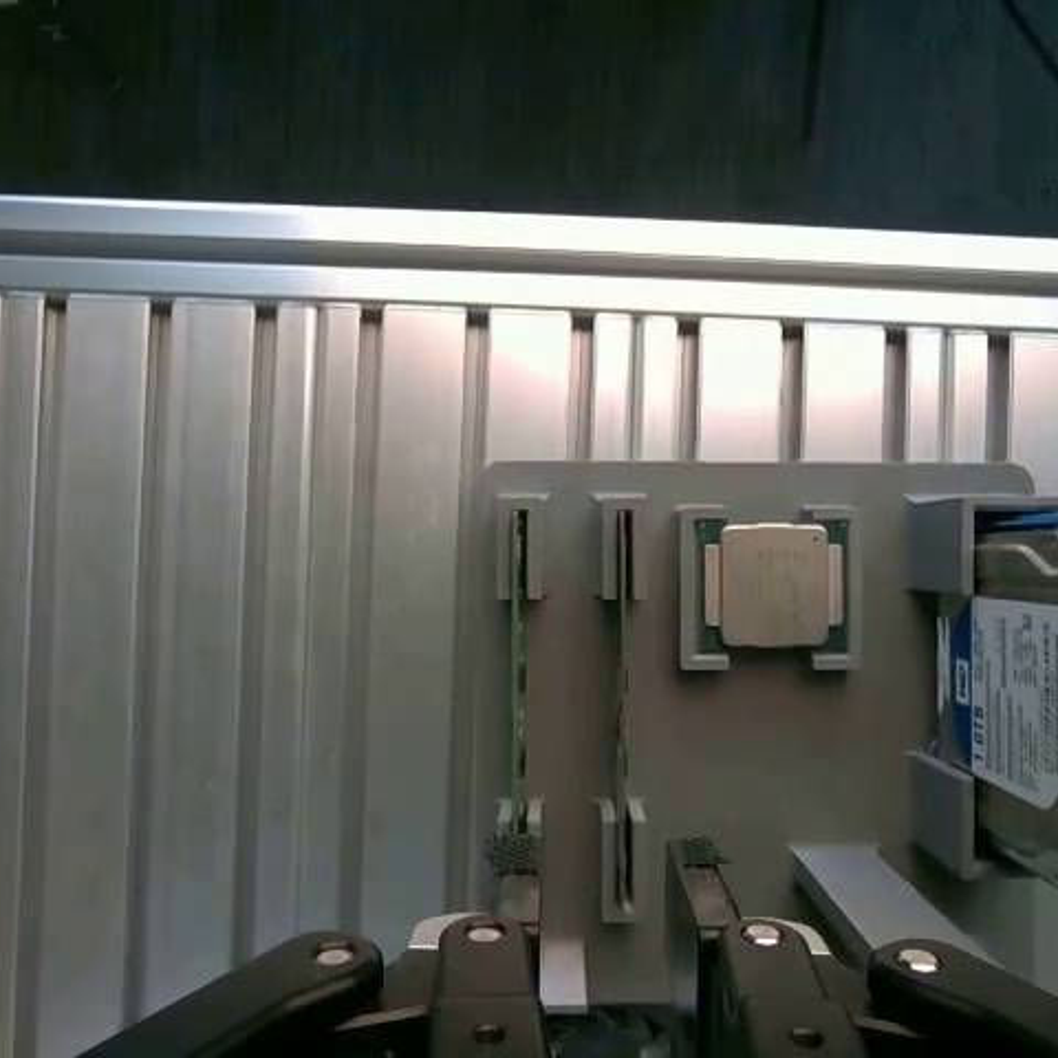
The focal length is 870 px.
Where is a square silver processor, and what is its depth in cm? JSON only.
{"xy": [772, 585], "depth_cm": 30.6}
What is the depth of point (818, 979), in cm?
9.6
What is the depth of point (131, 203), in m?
0.324
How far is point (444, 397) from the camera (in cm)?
32.6
